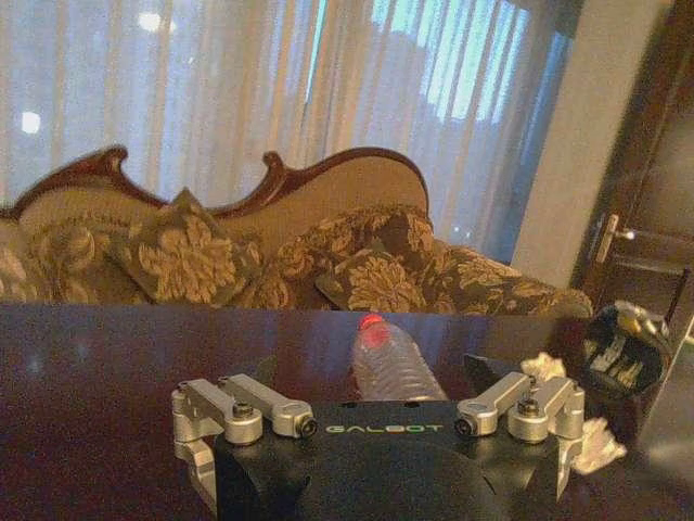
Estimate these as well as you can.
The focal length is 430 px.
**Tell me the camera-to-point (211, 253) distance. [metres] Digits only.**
1.4

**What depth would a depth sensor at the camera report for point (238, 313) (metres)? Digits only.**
0.5

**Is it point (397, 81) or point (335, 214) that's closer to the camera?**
point (335, 214)

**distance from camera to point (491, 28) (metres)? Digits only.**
2.7

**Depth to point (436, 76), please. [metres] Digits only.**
2.6

